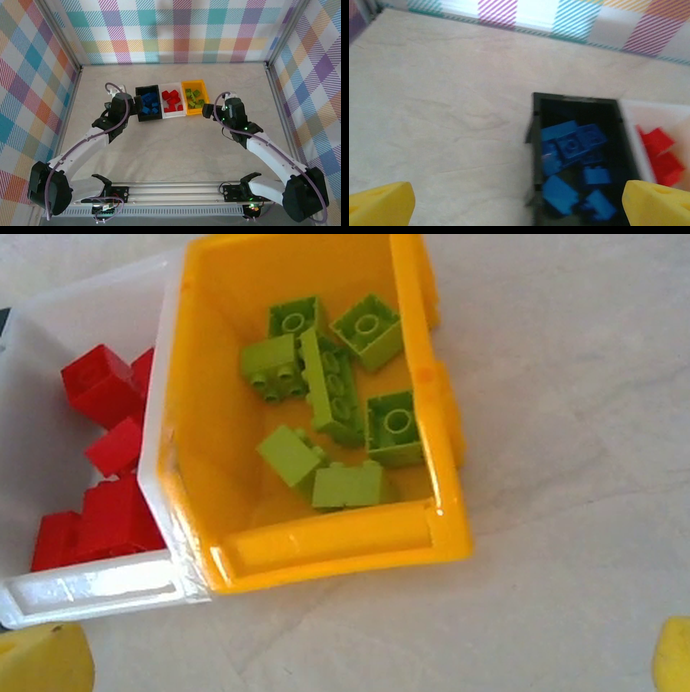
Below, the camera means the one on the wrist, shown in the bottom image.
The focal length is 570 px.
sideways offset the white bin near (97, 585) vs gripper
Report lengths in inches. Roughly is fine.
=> 5 in to the left
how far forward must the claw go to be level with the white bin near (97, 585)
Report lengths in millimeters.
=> ~141 mm
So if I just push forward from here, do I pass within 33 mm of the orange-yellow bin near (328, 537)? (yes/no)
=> no
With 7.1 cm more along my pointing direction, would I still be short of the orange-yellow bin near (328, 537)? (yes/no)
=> yes
